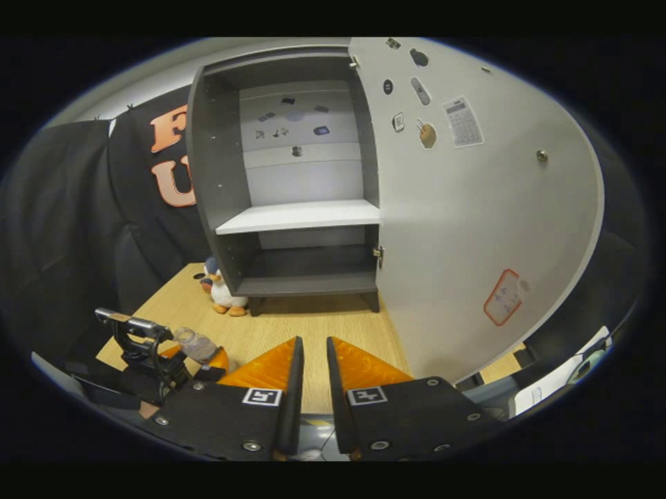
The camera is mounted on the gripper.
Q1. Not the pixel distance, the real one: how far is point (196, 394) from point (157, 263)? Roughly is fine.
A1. The direct distance between point (196, 394) and point (157, 263) works out to 42 in.

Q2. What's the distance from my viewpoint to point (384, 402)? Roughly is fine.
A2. The range from the camera to point (384, 402) is 2 in.

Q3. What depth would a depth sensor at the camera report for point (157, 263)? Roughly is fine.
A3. The distance from the camera to point (157, 263) comes out to 31 in.

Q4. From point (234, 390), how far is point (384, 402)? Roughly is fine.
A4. Straight-line distance, point (234, 390) to point (384, 402): 2 in.

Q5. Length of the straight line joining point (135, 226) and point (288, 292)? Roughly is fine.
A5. From point (135, 226) to point (288, 292) it is 33 in.

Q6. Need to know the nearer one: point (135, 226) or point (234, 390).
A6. Between point (135, 226) and point (234, 390), the lens is nearest to point (234, 390).

